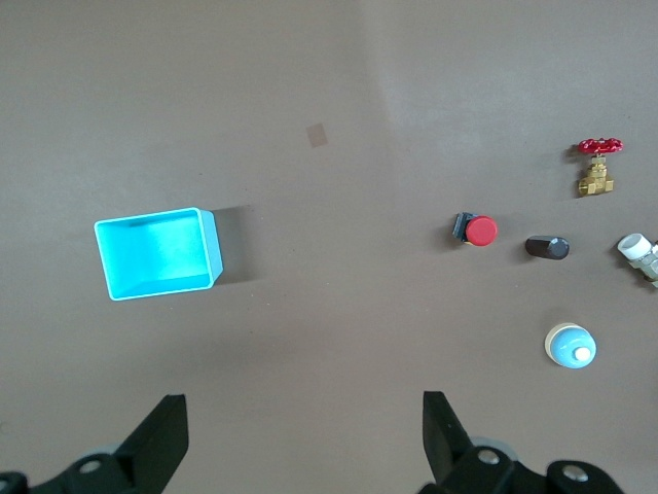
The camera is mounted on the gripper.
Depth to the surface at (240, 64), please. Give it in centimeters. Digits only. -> 55.0
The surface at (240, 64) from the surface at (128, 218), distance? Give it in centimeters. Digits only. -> 26.0
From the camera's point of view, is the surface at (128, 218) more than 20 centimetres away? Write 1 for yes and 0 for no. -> 1
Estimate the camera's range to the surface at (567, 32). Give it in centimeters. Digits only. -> 53.0
